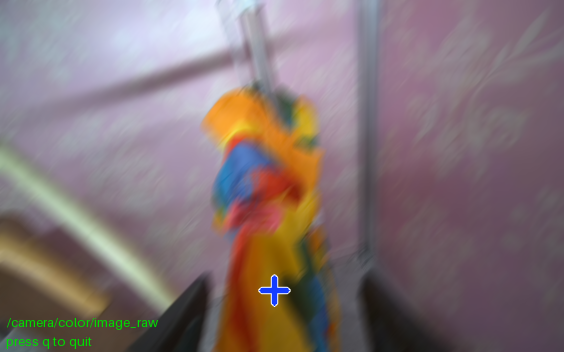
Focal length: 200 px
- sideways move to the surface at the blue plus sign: 0.6 cm to the left
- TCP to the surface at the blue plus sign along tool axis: 2.6 cm
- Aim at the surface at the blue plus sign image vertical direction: Down
